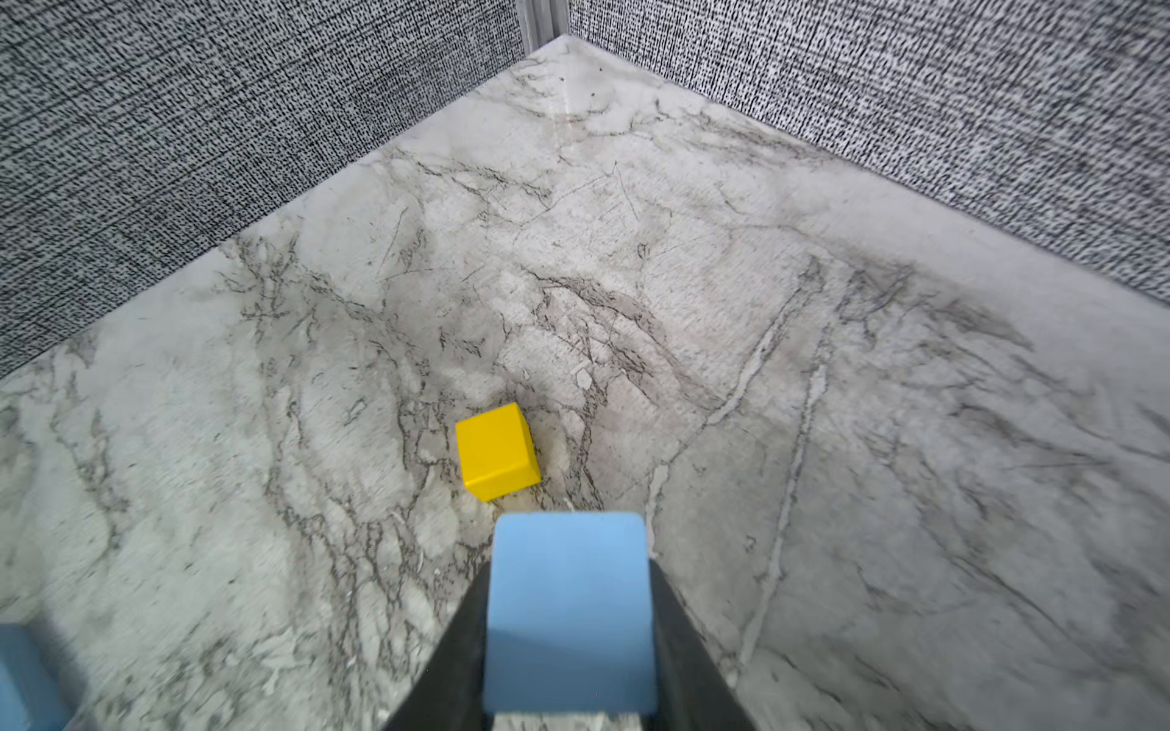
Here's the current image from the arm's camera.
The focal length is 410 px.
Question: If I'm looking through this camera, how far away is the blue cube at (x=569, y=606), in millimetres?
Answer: About 73 millimetres.

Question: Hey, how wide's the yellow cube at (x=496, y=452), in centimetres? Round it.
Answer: About 3 centimetres.

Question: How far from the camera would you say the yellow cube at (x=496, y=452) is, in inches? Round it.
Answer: About 7 inches.

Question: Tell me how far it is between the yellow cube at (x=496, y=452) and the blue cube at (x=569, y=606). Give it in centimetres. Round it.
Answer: About 12 centimetres.

